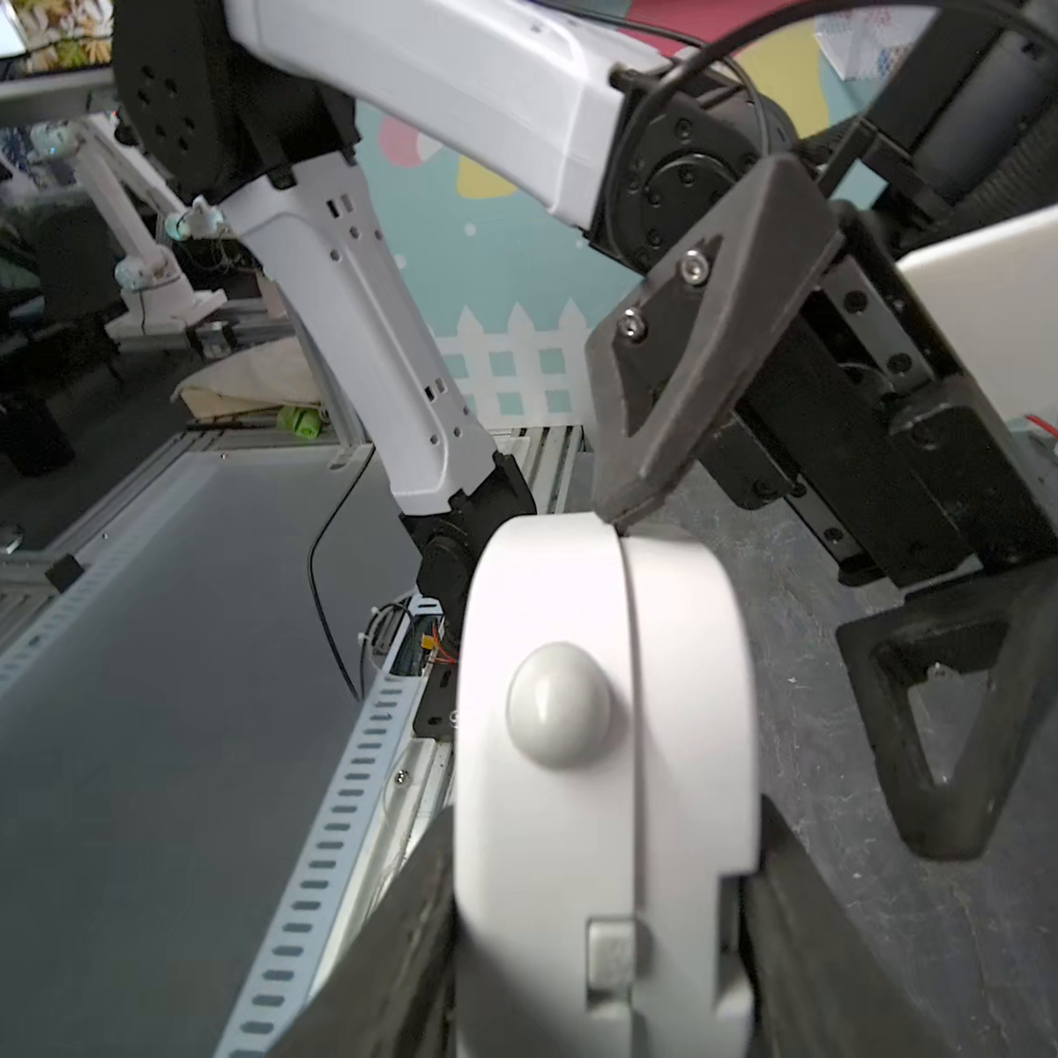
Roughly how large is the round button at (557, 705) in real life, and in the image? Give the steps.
Real span ≈ 1.3 cm
Endpoints: (507, 700), (613, 711)
Span in pixels = √((613 - 507)² + (711 - 700)²) = 107 px
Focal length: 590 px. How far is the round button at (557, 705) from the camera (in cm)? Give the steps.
Depth = focal length · real span / span in pixels = 590 · 1.3 / 107 = 7.2 cm
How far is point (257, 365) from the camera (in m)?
0.822
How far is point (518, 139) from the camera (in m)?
0.239
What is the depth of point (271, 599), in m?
0.568
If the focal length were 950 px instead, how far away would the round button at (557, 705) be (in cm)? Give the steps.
Depth = focal length · real span / span in pixels = 950 · 1.3 / 107 = 11.5 cm
